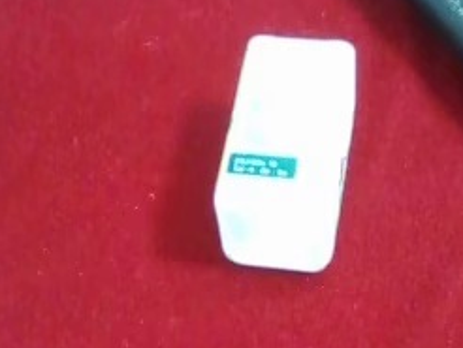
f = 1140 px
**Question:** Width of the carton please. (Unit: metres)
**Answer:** Something like 0.044 metres.

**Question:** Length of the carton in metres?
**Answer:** 0.087 metres, roughly.

